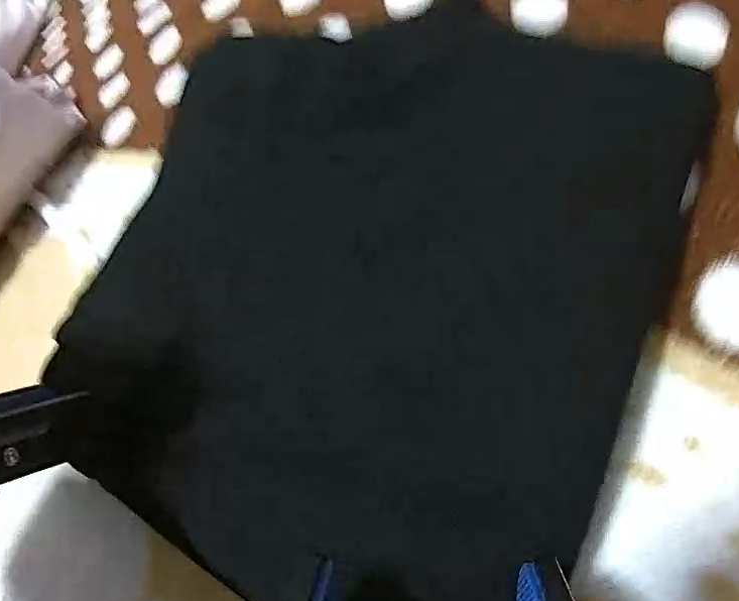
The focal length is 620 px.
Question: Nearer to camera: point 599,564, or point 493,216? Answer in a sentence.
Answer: Out of point 599,564 and point 493,216, closest to the camera is point 599,564.

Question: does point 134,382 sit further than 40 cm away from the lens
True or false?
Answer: False.

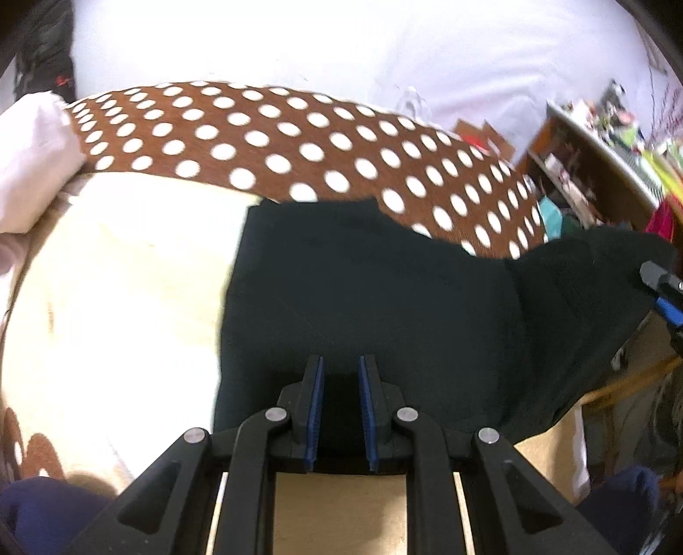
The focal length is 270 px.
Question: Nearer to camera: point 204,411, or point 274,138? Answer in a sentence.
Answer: Out of point 204,411 and point 274,138, closest to the camera is point 204,411.

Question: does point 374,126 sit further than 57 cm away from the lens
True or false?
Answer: False.

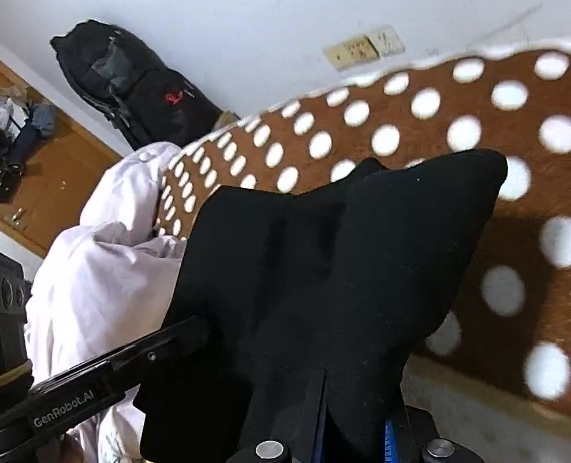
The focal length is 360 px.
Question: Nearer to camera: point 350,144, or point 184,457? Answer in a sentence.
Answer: Out of point 350,144 and point 184,457, closest to the camera is point 184,457.

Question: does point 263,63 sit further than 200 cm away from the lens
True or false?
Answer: False.

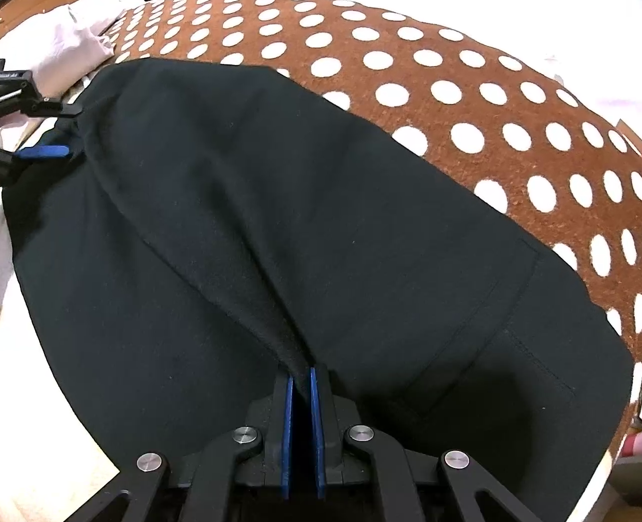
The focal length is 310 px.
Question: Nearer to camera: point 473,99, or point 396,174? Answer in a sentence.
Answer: Out of point 473,99 and point 396,174, closest to the camera is point 396,174.

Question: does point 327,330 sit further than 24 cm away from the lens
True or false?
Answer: False.

